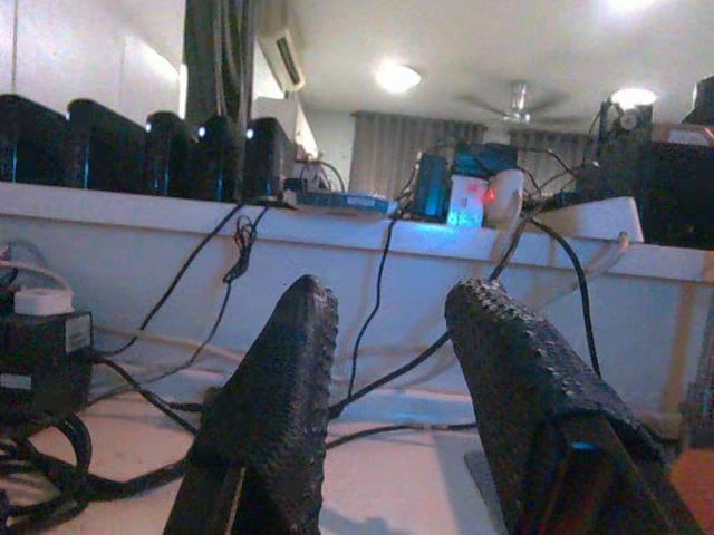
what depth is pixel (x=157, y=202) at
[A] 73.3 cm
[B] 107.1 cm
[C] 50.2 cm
[C] 50.2 cm
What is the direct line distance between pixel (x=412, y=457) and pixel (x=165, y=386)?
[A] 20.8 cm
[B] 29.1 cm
[B] 29.1 cm
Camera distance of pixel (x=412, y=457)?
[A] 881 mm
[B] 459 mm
[B] 459 mm
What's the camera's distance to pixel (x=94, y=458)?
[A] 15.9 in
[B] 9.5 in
[A] 15.9 in
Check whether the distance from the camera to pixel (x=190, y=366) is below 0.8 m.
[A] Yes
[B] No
[A] Yes
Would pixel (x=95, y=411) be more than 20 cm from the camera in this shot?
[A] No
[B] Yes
[B] Yes
